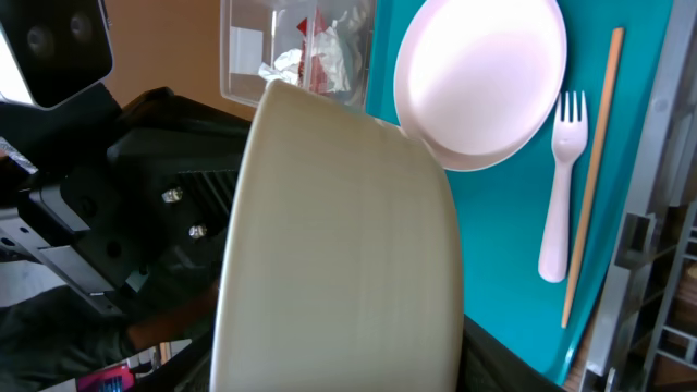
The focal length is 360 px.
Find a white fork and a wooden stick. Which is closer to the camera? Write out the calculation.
White fork: pixel (570, 136), depth ≈ 28.0 cm
Wooden stick: pixel (618, 34), depth ≈ 24.9 cm
Depths: 24.9 < 28.0
Answer: wooden stick
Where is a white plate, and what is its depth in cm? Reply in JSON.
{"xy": [482, 50], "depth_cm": 33.5}
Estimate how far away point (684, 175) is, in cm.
19.1
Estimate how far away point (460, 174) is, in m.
0.375
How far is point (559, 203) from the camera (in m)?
0.288
